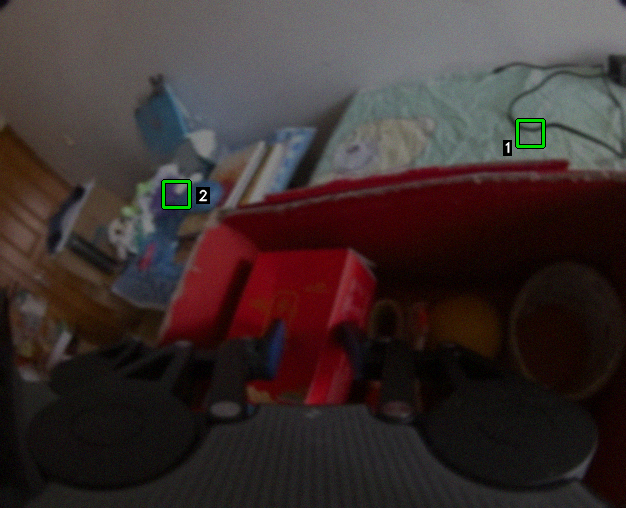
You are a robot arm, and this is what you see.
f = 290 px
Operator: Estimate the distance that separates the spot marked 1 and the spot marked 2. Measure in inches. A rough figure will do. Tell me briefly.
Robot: Around 29 in.
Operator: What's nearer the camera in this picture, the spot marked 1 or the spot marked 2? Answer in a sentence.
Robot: The spot marked 1 is in front.
